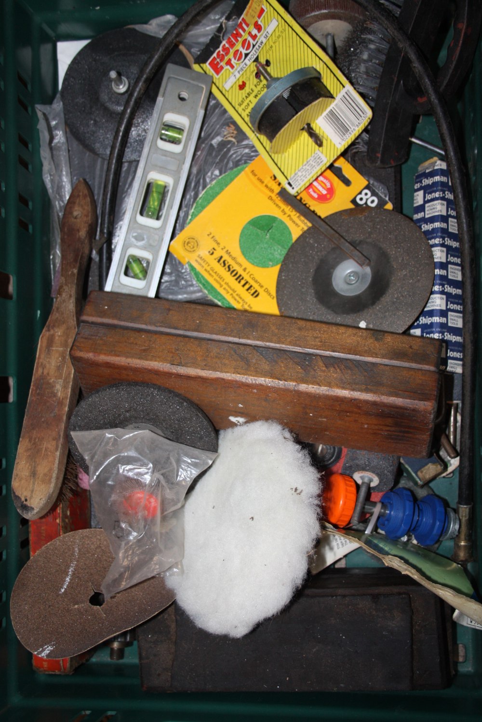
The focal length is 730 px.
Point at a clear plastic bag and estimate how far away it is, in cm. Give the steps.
Pixel: (140, 498)
Opposite edges: (137, 430), (141, 580)
Size in the image = √((141 − 137)² + (580 − 430)²) = 150 px
Actual size ≈ 10.6 cm
Distance from the camera = focal length × actual size / size in the image = 730 × 10.6 / 150 = 51.6 cm
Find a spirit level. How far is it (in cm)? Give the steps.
Pixel: (160, 182)
Opposite edges: (129, 292), (190, 71)
Size in the image = √((190 − 129)² + (292 − 71)²) = 229 px
Actual size ≈ 19.4 cm
Distance from the camera = focal length × actual size / size in the image = 730 × 19.4 / 229 = 61.8 cm
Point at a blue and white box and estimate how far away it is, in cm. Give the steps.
Pixel: (444, 259)
Opposite edges: (433, 160), (448, 370)
Size in the image = √((448 − 433)² + (370 − 160)²) = 211 px
Actual size ≈ 17.5 cm
Distance from the camera = focal length × actual size / size in the image = 730 × 17.5 / 211 = 60.5 cm
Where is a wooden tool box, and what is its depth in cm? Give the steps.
Pixel: (267, 369)
Opposite edges: (79, 331), (435, 404)
Size in the image = √((435 − 79)² + (404 − 331)²) = 363 px
Actual size ≈ 25.2 cm
Distance from the camera = focal length × actual size / size in the image = 730 × 25.2 / 363 = 50.7 cm
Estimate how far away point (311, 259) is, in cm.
61.0
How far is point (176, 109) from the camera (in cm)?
62.2
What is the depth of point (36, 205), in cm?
65.9
